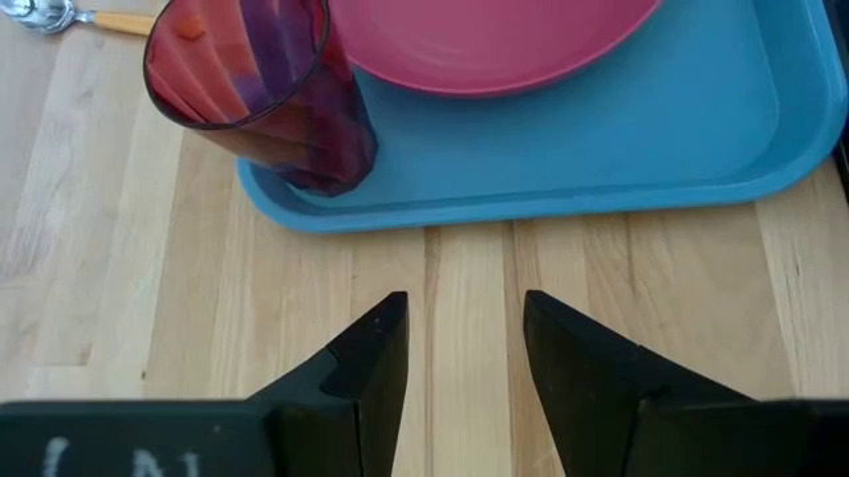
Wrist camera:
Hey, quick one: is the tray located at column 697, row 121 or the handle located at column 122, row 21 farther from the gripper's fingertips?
handle
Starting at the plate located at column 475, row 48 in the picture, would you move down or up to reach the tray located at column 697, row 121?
down
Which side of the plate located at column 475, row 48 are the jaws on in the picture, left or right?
left
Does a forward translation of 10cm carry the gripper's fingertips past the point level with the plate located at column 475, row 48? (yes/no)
no
